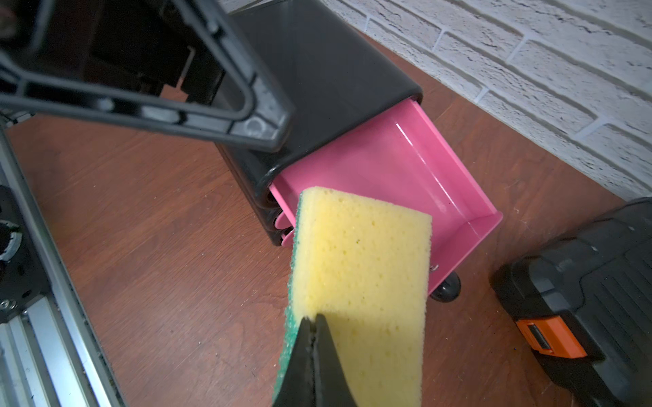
Tell me the distance from the viewpoint to the surface at (484,214). I need it in inches.
=> 9
If you measured straight from the surface at (382,268) to the surface at (364,89) with a ruler, what would you get in inches?
=> 7
Which one's nearer, the surface at (470,272) or the surface at (382,268)?
=> surface at (382,268)
Farther one, the surface at (302,66) or the surface at (148,316)?
=> surface at (148,316)
